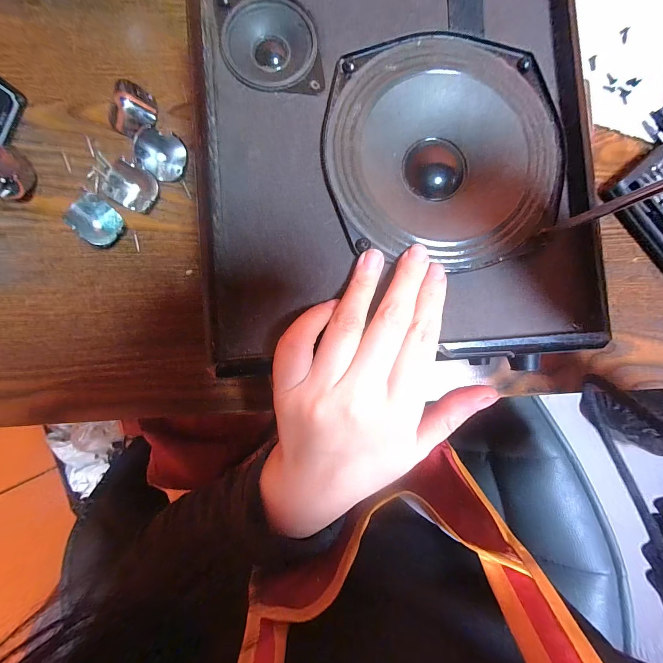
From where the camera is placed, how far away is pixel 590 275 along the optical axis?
160mm

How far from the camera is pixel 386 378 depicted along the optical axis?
0.13m

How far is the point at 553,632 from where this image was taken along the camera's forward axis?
5.62 inches

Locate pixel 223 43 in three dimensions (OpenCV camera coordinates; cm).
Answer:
(-5.6, -14.9, 15.7)

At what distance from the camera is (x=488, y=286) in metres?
0.17

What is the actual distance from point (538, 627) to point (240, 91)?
304 mm

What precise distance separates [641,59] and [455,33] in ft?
0.79

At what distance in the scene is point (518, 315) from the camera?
0.17 metres

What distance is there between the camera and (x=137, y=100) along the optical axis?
223mm

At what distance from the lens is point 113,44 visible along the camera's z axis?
0.24 meters

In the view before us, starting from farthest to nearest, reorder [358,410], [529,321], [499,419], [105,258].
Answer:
[499,419] → [105,258] → [529,321] → [358,410]

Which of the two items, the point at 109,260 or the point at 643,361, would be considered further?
the point at 643,361

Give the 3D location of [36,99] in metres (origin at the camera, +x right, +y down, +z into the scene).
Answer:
(-0.220, -0.173, 0.227)

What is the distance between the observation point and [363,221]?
16.1 centimetres

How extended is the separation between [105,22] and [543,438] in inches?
24.49

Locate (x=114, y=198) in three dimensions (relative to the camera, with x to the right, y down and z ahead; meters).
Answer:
(-0.160, -0.098, 0.224)

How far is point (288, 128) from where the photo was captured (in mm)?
160

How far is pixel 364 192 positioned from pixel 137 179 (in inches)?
7.07

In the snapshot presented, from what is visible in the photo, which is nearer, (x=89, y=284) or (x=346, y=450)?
(x=346, y=450)

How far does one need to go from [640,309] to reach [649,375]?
0.187 ft

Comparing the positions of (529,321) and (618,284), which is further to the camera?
(618,284)

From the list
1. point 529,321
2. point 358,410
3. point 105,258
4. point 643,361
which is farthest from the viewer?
point 643,361

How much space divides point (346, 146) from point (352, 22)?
68 millimetres
